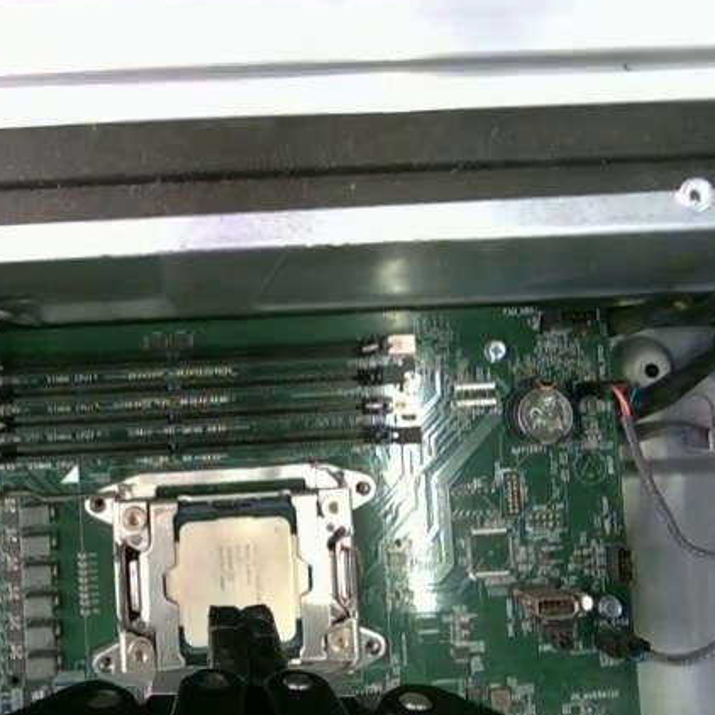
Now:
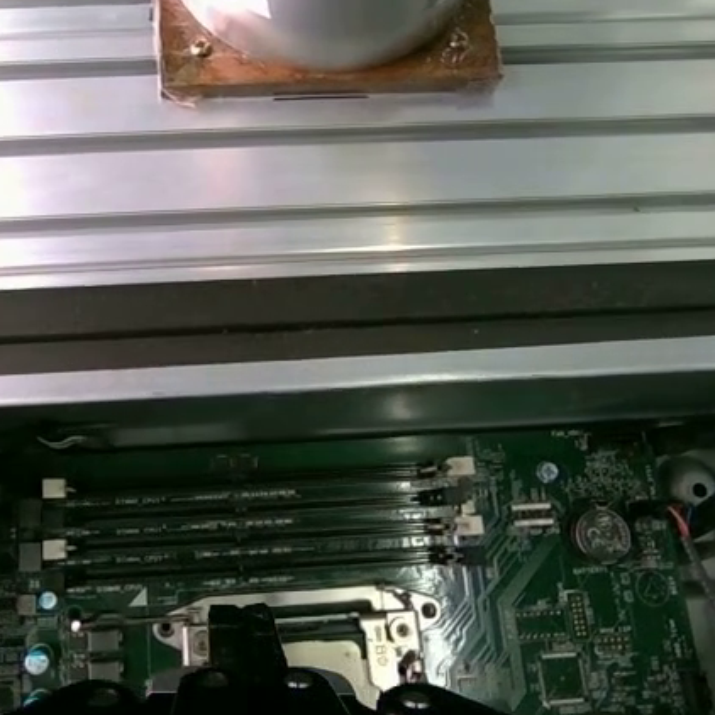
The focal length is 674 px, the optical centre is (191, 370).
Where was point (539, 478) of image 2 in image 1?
[486, 357]
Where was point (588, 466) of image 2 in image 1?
[539, 346]
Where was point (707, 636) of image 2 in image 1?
[638, 513]
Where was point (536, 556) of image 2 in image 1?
[475, 435]
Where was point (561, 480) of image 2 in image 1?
[509, 359]
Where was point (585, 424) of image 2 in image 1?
[539, 302]
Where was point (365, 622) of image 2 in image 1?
[296, 499]
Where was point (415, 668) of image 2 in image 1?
[345, 543]
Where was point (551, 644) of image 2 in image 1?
[483, 521]
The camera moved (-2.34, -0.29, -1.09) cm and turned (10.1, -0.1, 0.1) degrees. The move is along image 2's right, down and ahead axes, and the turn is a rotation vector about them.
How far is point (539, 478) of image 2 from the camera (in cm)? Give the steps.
Match in image 1: (486, 357)
Lens distortion: small
Corrected for the turn = (486, 357) rotated by (-10.1, 0.1, -0.1) degrees = (491, 476)
Disparity in x = 491 - 539 = -48 px
Pixels from centre = 491 - 191 = 300 px
Depth = (focal length * move right - pixels from centre * move ahead) / disparity = (674 * (-2.34) - 300 * (-1.09)) / (-48) = (-1577.16 - (-327)) / (-48) = -1250.16 / (-48) = 26.0 cm
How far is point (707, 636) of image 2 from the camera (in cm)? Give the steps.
Match in image 1: (638, 513)
Lens distortion: too large to triangulate
Depth by eye: about 25.0 cm
